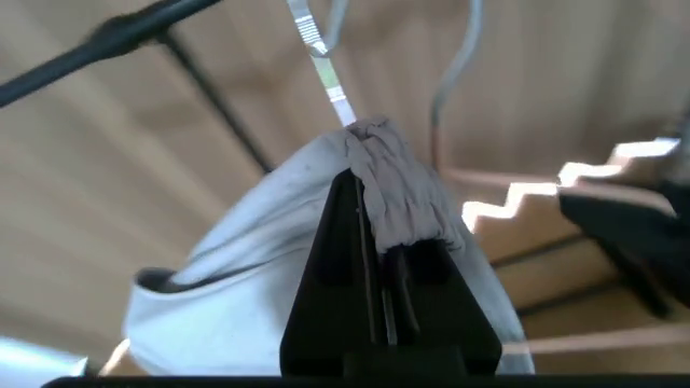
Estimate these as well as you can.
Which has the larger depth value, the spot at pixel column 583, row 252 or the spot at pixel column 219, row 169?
spot at pixel column 583, row 252
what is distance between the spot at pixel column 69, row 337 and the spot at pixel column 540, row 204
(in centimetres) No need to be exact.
172
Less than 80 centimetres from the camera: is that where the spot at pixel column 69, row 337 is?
no
